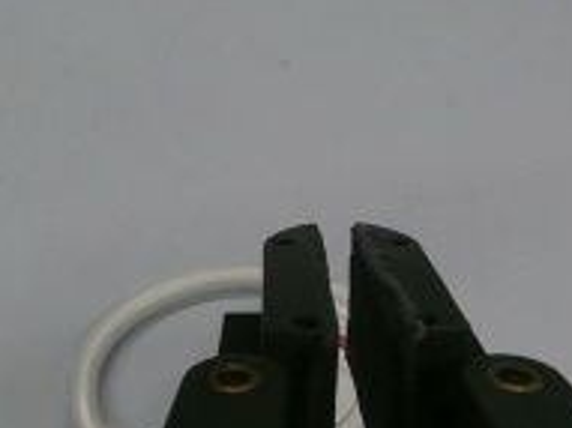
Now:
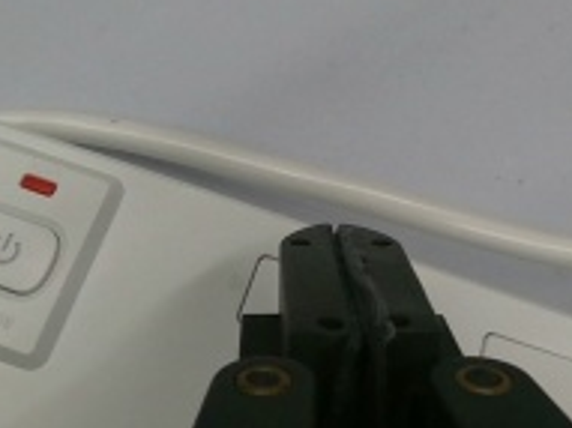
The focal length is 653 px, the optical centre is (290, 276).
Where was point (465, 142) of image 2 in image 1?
out of view
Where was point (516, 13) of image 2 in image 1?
out of view
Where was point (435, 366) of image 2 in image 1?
on the gripper
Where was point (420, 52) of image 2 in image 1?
out of view
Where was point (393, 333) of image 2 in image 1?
on the gripper
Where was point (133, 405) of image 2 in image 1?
out of view
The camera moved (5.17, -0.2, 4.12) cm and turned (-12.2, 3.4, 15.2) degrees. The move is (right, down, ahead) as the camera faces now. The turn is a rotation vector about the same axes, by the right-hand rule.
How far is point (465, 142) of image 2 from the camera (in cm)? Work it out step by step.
In image 1: out of view, so can't triangulate
Estimated depth: about 16.2 cm
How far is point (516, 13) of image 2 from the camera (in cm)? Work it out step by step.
In image 1: out of view, so can't triangulate
Estimated depth: about 17.5 cm
